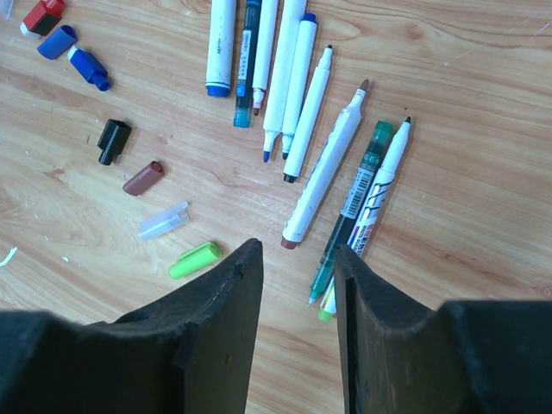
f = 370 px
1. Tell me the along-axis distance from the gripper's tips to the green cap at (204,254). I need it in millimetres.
The green cap at (204,254) is 53 millimetres ahead.
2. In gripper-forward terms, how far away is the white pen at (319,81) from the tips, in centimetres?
It's 11.4 centimetres.
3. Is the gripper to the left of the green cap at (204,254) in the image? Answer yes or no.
No.
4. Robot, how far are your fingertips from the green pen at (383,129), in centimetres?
I'd put it at 9.8 centimetres.
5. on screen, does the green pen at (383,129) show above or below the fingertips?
The green pen at (383,129) appears above the fingertips in the picture.
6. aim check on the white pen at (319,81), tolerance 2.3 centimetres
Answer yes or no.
Yes.
